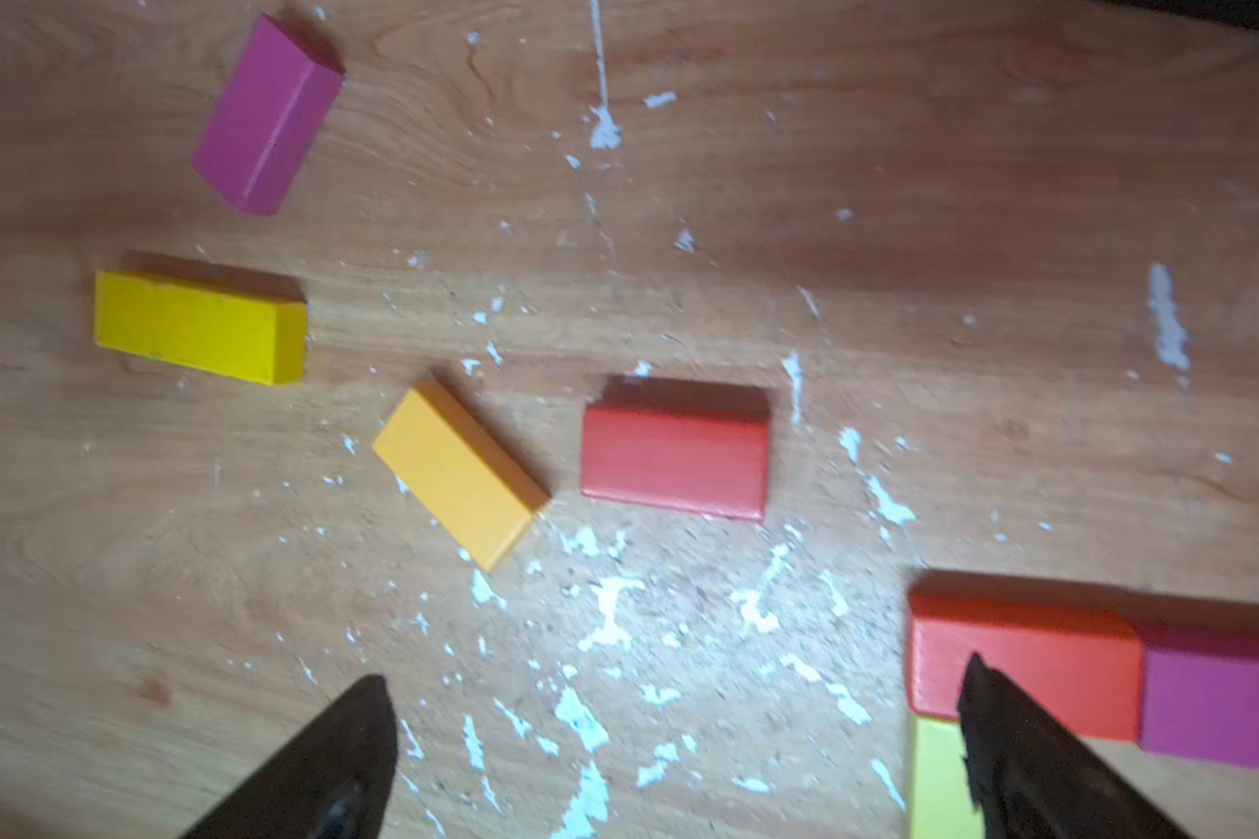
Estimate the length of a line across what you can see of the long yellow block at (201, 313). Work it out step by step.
Real size ≈ 3.2 cm
Opposite edges: (191, 367), (207, 284)
Size in pixels = √((207 - 191)² + (367 - 284)²) = 85 px
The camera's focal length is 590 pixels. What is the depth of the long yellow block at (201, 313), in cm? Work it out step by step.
Distance from the camera = focal length · real size / size in pixels = 590 · 3.2 / 85 = 22.2 cm
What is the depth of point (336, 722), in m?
0.082
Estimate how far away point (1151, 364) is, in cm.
16.6
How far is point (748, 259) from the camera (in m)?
0.191
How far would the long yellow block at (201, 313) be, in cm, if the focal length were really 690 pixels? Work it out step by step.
Distance from the camera = focal length · real size / size in pixels = 690 · 3.2 / 85 = 26.0 cm
